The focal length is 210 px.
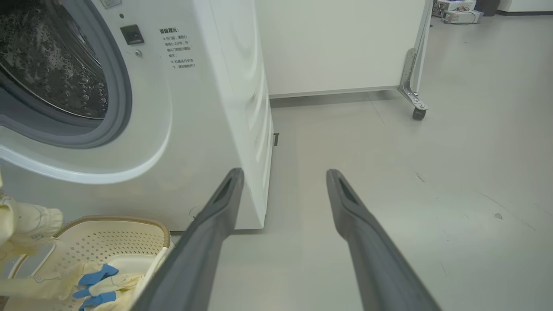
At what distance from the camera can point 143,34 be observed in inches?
8.93

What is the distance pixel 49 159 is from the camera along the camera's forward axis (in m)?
0.358

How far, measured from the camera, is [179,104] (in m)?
0.264

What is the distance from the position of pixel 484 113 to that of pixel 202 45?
98.3cm

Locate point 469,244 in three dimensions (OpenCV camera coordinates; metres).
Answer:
(0.393, 0.182, 0.419)

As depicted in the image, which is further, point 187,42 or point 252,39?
point 252,39

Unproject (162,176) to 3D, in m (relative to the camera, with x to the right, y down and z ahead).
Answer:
(-0.191, 0.037, 0.356)

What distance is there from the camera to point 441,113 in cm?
77.4

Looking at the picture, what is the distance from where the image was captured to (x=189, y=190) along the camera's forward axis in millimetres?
381

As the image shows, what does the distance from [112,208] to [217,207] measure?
0.479 m

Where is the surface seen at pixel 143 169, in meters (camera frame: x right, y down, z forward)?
(-0.220, 0.025, 0.349)

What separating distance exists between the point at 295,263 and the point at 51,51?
668 millimetres

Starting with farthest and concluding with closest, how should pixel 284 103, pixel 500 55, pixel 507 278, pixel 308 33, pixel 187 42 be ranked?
pixel 500 55 → pixel 284 103 → pixel 308 33 → pixel 507 278 → pixel 187 42

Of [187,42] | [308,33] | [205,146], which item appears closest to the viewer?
[187,42]

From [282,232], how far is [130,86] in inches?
15.71

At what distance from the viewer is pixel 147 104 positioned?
0.935 feet

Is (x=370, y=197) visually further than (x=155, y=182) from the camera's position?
Yes

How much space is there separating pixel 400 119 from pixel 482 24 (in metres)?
1.805

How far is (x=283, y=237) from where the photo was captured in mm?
478

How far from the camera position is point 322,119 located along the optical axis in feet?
2.702

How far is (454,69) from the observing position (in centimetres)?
104.4

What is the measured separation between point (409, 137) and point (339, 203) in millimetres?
734

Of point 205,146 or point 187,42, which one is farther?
point 205,146
